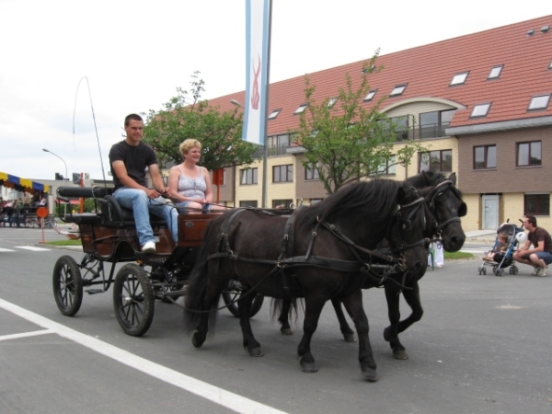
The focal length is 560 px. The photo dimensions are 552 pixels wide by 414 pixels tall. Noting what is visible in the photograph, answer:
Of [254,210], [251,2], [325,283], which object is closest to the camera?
[325,283]

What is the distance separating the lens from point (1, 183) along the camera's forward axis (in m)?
19.5

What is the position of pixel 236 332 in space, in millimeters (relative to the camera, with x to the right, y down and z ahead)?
(-463, 1488, 6633)

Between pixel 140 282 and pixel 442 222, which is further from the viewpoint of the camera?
pixel 140 282

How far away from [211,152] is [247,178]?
21.9m

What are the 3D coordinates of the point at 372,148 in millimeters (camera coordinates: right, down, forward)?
(2842, -1727, 16547)

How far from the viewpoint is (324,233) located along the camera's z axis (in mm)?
4887

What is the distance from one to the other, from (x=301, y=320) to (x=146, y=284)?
231cm

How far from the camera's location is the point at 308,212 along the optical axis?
198 inches

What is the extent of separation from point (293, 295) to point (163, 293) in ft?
6.00

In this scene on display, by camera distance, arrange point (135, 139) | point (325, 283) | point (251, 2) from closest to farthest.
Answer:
point (325, 283), point (135, 139), point (251, 2)

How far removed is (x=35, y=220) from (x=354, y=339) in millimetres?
35012

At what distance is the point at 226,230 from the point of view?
5.67 metres

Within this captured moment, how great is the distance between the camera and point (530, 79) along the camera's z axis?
3047 cm

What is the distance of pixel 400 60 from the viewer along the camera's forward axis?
39.5 meters

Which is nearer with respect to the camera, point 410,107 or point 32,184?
point 32,184

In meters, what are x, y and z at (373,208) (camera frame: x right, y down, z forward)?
(0.83, 0.01, 4.73)

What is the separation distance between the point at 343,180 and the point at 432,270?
457cm

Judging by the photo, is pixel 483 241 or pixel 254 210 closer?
pixel 254 210

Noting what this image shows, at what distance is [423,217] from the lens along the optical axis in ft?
15.4

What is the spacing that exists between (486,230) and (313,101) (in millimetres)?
16557

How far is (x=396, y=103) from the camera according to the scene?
113ft

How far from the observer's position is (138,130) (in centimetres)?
678
